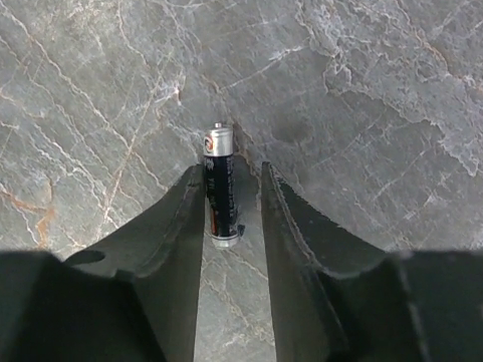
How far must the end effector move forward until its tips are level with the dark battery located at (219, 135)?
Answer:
About 1 centimeter
